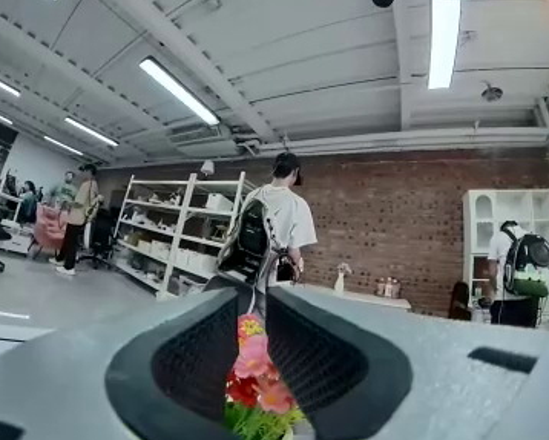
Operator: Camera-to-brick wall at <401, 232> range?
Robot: 2.72 m
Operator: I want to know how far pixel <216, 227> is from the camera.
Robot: 3.31 m
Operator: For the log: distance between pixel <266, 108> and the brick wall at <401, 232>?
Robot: 2.41 m
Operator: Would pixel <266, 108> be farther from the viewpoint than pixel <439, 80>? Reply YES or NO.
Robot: YES
